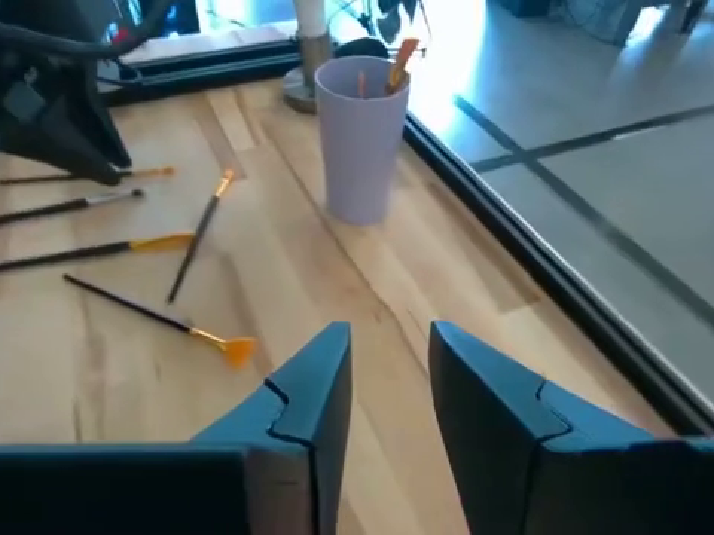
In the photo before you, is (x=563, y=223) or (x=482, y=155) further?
(x=482, y=155)

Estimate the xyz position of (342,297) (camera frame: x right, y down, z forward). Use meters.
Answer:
(-0.011, 0.025, 0.392)

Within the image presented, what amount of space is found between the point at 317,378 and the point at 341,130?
32.8 cm

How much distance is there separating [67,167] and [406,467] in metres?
0.289

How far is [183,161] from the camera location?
0.512 meters

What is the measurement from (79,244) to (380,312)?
0.894 ft

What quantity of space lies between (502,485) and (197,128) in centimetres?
56.4

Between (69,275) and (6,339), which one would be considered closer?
(6,339)

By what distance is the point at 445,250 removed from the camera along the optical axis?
43.3cm

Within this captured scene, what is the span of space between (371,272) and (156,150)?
0.947ft

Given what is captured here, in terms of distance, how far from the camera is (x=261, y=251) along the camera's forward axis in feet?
1.390

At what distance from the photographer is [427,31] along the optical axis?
9.506ft

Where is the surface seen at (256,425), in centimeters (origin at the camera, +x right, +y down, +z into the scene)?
(-1.3, 2.0, 6.2)

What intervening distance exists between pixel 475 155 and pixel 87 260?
73.50 inches

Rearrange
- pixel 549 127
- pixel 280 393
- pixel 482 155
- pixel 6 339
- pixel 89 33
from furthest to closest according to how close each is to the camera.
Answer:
pixel 549 127, pixel 482 155, pixel 6 339, pixel 89 33, pixel 280 393

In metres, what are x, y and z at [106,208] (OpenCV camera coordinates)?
(-0.239, -0.056, 0.457)

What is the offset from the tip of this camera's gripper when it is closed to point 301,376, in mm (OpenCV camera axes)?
(-19, 0, -32)

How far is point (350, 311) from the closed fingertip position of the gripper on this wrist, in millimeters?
275

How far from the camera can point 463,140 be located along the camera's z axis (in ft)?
6.992

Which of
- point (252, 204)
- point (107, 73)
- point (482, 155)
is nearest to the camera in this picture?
point (252, 204)

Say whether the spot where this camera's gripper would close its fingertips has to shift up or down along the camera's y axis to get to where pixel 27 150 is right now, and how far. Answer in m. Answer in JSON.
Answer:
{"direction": "up", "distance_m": 0.088}

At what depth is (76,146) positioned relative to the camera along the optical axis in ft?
0.974

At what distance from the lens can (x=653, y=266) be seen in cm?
163.2

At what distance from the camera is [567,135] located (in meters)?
2.178

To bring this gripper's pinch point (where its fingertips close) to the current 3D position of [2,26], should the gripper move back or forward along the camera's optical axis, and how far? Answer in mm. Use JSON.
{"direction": "forward", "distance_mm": 125}

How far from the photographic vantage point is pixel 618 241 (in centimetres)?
171.5

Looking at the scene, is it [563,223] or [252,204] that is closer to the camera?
[252,204]
